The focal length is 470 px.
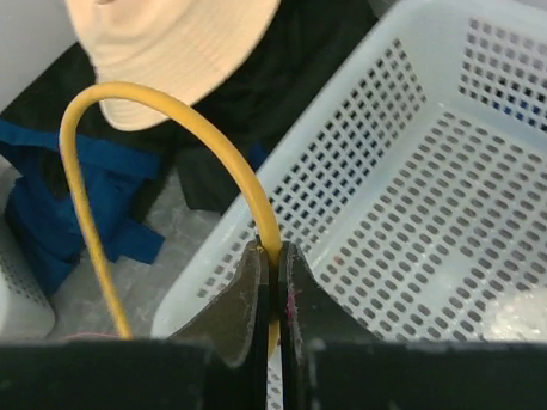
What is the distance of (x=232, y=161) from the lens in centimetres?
12.9

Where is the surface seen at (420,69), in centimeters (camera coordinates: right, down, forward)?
(12.3, -11.2, 38.1)

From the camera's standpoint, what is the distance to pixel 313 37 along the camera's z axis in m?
0.38

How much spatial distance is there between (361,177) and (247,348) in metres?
0.34

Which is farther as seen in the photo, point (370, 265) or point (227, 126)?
point (227, 126)

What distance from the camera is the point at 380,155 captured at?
1.323 ft

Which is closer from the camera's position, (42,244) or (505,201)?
(505,201)

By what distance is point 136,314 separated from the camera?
0.46m

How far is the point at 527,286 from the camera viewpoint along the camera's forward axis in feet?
1.12

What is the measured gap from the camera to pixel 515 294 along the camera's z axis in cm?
34.2

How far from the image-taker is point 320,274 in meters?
0.40

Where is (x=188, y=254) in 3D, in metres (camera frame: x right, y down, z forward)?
(-0.083, 0.048, 0.462)

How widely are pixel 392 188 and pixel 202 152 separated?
0.17m

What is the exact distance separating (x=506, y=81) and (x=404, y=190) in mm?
117

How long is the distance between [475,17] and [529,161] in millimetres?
125

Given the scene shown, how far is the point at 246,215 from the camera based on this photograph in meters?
0.34

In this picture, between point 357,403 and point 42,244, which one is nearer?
point 357,403

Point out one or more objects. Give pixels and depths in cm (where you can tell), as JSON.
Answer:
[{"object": "white basket", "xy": [501, 200], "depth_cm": 36.7}, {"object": "thick yellow cable", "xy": [159, 104]}]
